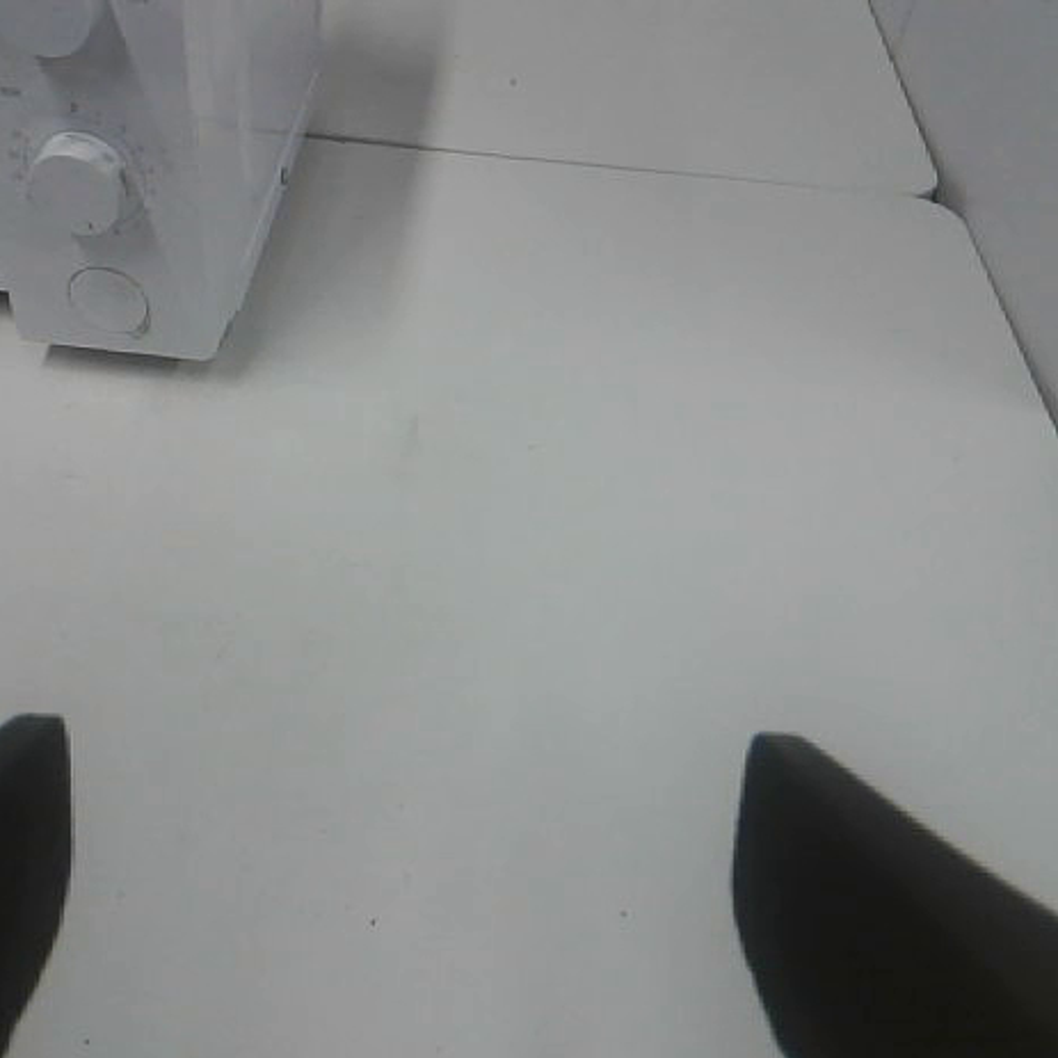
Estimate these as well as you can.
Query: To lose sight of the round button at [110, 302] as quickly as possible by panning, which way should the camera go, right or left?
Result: right
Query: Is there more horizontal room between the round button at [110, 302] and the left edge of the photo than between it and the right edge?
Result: no
